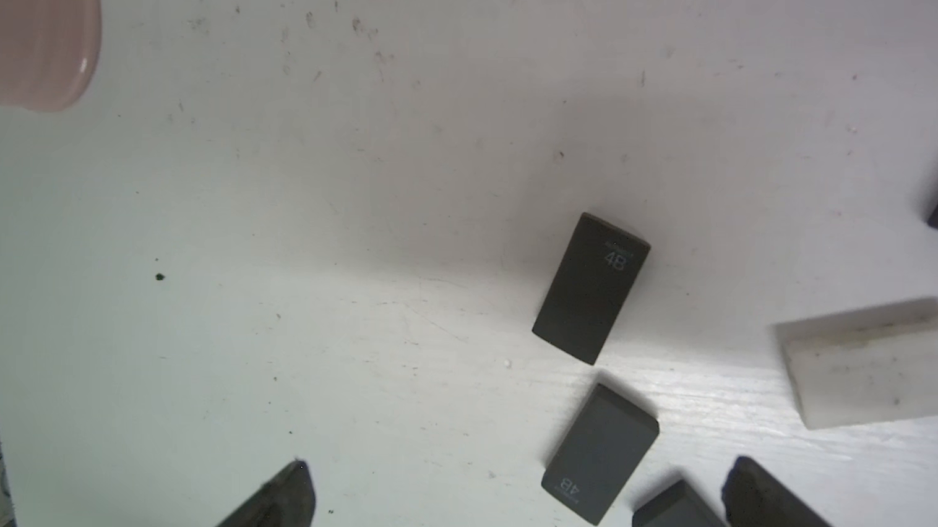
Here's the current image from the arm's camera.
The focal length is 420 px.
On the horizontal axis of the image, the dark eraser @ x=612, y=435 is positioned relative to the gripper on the right.
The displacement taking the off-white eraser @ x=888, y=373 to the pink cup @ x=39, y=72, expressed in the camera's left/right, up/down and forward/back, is 32.2 centimetres left, 10.8 centimetres up and 6.6 centimetres forward.
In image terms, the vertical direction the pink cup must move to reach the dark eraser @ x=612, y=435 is down.
